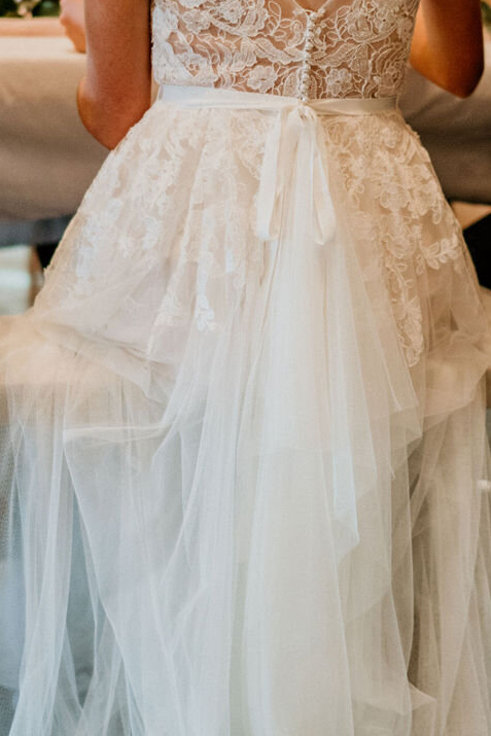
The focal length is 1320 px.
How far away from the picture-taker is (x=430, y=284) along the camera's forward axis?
61.9 inches

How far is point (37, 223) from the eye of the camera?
2545mm

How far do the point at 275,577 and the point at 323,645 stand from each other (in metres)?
0.09

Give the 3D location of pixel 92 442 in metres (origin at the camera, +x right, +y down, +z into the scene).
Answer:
(-0.17, 0.08, 1.47)

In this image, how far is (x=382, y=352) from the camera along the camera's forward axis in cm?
144

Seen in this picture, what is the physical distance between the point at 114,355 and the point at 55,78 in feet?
1.67

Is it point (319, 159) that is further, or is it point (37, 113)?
point (37, 113)

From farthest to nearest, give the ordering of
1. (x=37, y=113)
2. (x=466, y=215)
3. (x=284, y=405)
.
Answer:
1. (x=466, y=215)
2. (x=37, y=113)
3. (x=284, y=405)

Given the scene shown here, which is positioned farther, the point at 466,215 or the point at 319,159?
the point at 466,215

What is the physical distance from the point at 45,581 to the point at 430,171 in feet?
2.14

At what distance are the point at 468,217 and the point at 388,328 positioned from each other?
1.81m

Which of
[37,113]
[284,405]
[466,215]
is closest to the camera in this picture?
[284,405]

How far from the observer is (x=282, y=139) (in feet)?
4.73

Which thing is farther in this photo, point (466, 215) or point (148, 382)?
point (466, 215)

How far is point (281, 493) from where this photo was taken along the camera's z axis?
4.64 ft

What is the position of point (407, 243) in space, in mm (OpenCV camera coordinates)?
(188, -144, 1518)

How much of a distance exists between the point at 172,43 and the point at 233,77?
0.09 m

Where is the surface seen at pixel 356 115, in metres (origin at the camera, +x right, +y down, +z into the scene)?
(0.13, -0.29, 1.50)

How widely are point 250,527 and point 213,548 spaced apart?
5 cm

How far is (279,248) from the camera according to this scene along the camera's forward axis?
1.43m

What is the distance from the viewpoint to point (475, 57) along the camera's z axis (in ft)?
5.68

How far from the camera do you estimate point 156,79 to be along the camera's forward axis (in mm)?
1561

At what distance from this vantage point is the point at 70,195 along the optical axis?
1.93 meters
